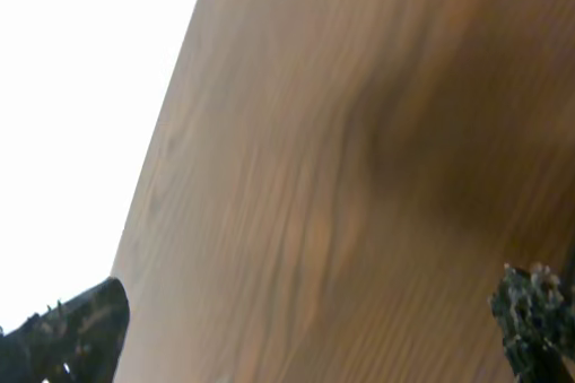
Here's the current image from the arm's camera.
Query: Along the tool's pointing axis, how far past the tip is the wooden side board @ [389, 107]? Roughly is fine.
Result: 121 mm
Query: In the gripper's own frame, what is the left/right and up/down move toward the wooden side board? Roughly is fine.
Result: 46 mm to the right, 24 mm up
